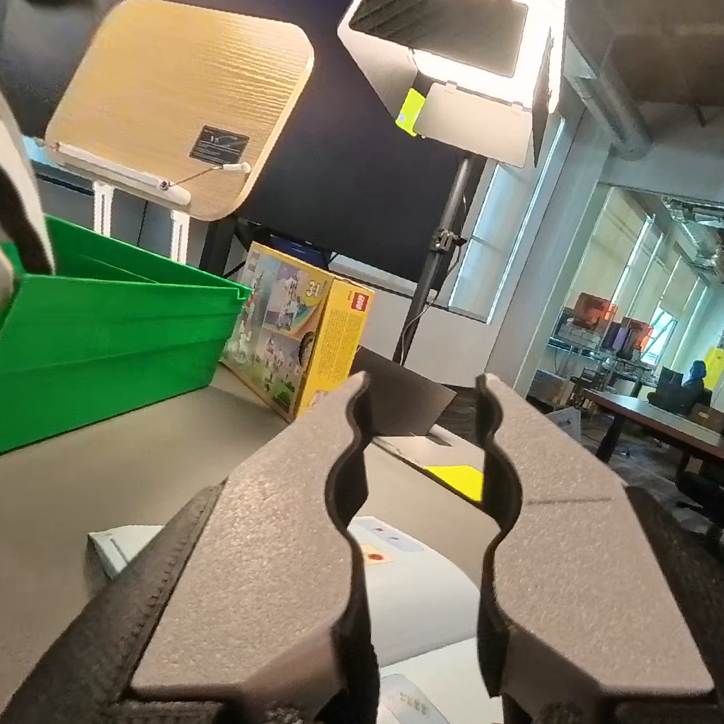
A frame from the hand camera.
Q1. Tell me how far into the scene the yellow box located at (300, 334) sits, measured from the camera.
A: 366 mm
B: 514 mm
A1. B

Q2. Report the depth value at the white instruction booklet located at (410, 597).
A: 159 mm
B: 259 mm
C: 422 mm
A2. B

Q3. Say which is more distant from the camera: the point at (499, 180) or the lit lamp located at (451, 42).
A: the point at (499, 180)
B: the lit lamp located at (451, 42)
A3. A

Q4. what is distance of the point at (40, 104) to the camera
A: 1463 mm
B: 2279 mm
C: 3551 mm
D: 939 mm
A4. A

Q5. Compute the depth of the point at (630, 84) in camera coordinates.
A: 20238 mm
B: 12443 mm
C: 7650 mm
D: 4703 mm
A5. D

